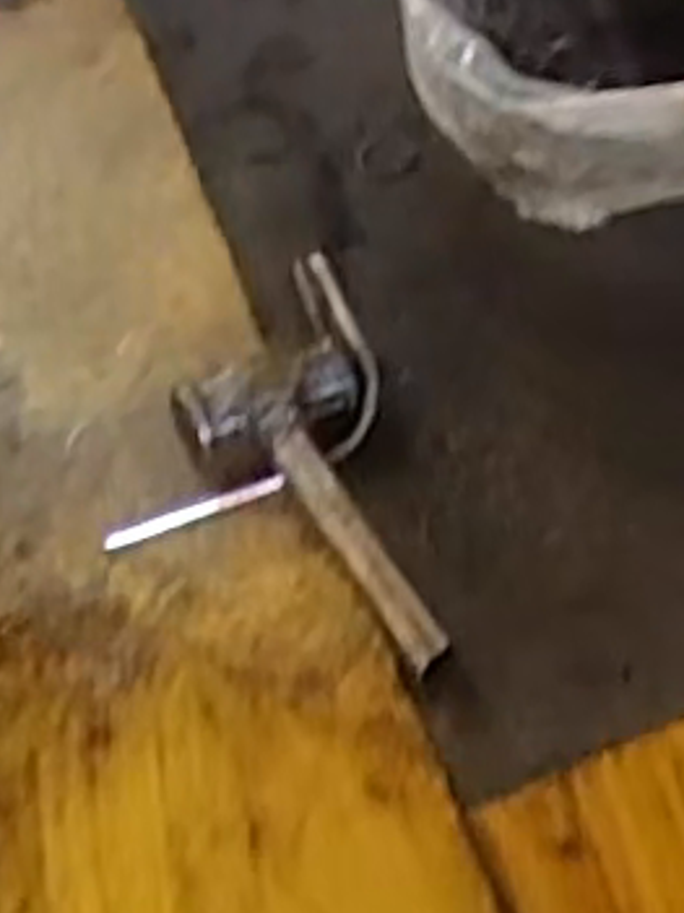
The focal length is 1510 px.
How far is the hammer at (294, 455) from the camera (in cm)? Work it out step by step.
Edge pixels: (267, 373), (414, 677)
True size parallel to the image plane ~ 17.6 cm
Apparent size = sqrt((414 - 267)**2 + (677 - 373)**2) = 338 px
Depth = focal length * true size / apparent size = 1510 * 17.6 / 338 = 78.6 cm
